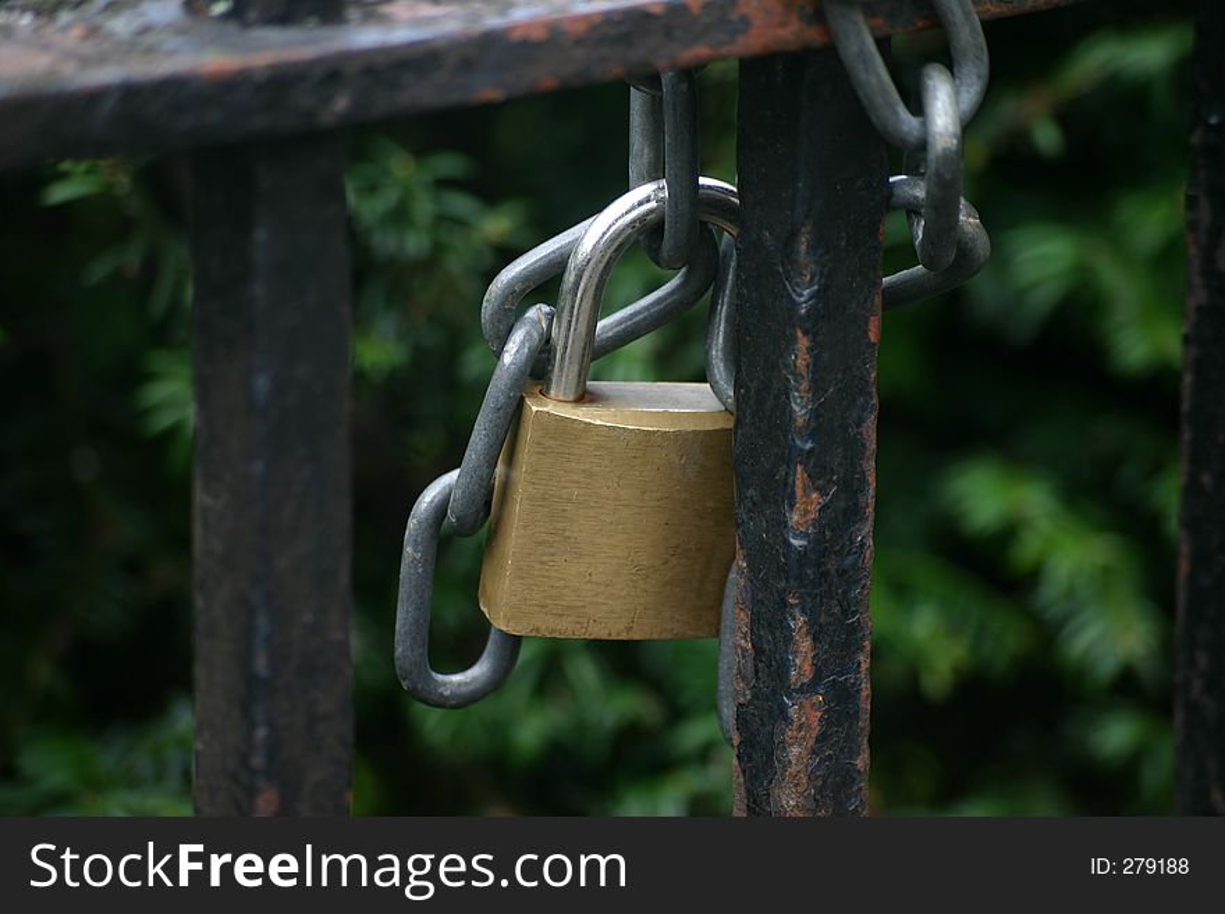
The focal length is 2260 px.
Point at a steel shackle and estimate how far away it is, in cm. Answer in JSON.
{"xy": [602, 265], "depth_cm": 39.2}
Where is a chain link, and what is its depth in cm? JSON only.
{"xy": [667, 160], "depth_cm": 37.9}
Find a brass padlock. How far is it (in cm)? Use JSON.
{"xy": [614, 477], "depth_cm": 42.2}
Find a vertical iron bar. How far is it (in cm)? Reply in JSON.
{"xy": [808, 434], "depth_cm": 38.8}
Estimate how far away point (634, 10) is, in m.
0.338
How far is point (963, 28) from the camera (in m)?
0.359
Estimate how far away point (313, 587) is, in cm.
33.7
